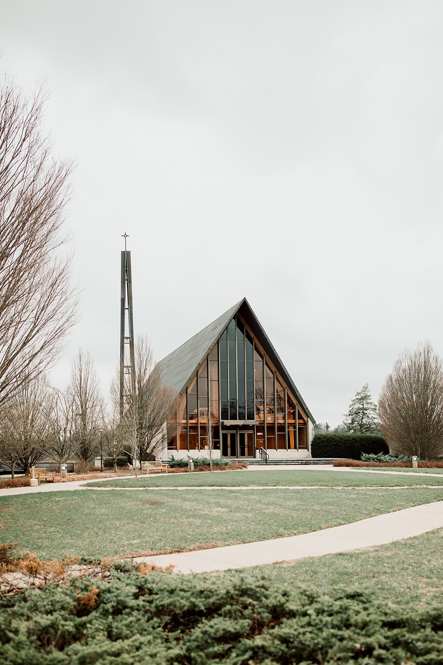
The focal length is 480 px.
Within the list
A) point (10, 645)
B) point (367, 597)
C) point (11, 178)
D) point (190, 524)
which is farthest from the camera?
point (190, 524)

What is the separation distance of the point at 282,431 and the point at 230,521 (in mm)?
31669

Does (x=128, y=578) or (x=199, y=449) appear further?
(x=199, y=449)

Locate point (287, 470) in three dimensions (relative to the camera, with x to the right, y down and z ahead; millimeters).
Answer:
(3805, 7910, 27844)

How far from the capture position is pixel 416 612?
393 centimetres

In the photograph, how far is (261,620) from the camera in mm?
4031

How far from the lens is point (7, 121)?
23.6 feet

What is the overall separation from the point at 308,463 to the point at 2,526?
28.9m

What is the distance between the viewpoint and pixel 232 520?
33.6ft

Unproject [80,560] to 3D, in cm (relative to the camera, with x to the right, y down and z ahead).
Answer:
(-174, 282, 598)

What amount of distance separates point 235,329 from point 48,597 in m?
37.4

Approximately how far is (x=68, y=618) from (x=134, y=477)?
66.9ft

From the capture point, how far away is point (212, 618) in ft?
13.7

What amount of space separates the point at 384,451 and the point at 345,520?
99.2 ft

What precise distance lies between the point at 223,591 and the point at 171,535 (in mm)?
4783

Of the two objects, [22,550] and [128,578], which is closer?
[128,578]

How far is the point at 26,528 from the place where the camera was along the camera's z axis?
405 inches

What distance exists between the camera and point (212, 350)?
134 ft

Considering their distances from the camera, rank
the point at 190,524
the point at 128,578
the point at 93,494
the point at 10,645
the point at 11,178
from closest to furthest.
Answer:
the point at 10,645 → the point at 128,578 → the point at 11,178 → the point at 190,524 → the point at 93,494

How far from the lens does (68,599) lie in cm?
432

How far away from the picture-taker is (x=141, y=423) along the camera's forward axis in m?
31.0

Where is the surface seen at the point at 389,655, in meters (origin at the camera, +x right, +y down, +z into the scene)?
(1.12, 2.16, 3.24)

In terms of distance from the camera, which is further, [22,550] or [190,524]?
[190,524]
